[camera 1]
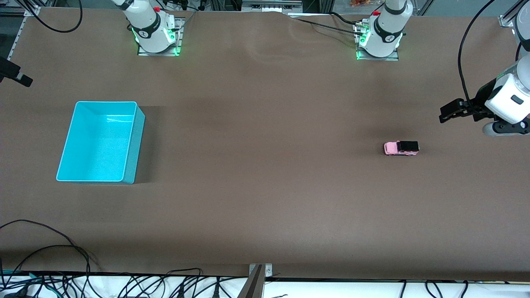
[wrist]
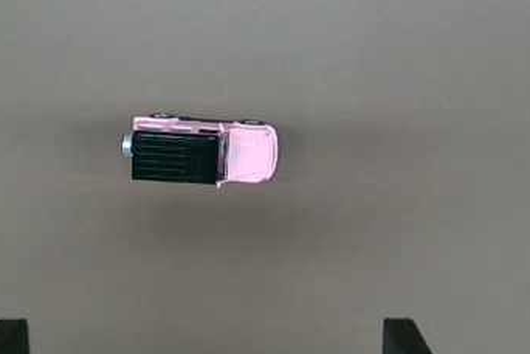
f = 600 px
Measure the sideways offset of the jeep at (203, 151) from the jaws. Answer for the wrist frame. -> 24mm to the left
